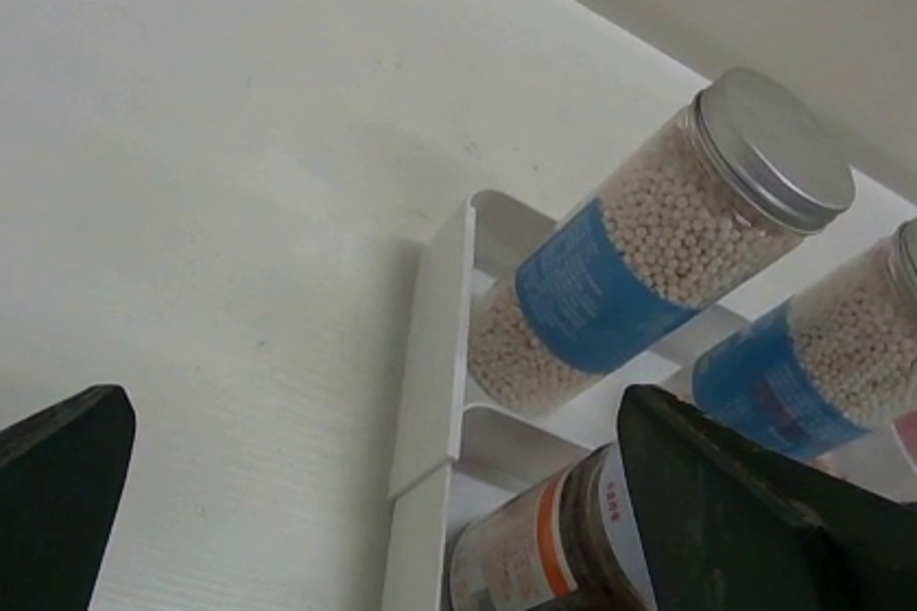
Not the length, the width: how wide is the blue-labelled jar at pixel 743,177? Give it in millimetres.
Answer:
It's about 54 millimetres across.
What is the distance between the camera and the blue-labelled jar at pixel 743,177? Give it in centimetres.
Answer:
Estimated at 25.2 centimetres.
